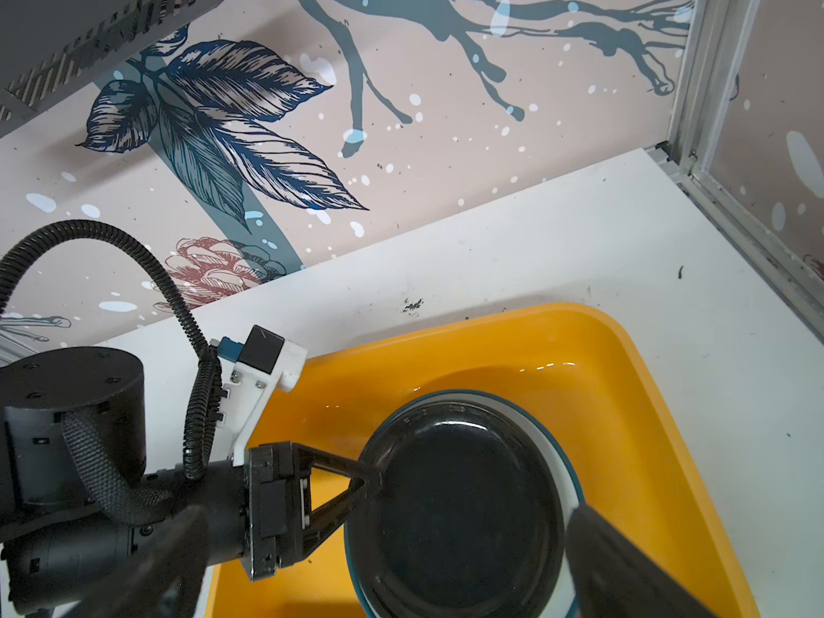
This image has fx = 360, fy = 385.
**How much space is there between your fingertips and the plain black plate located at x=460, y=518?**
7.9 in

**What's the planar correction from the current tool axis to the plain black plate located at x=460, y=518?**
right 2.1 in and down 6.1 in

